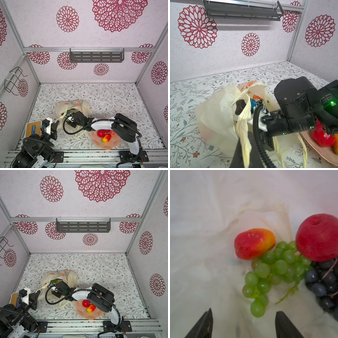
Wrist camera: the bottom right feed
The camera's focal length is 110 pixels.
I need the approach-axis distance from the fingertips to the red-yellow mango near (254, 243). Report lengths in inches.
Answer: About 3.6 in
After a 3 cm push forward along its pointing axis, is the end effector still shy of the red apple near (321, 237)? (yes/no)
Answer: Yes
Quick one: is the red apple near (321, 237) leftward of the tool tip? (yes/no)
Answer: No
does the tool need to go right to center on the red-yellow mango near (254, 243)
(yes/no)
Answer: Yes
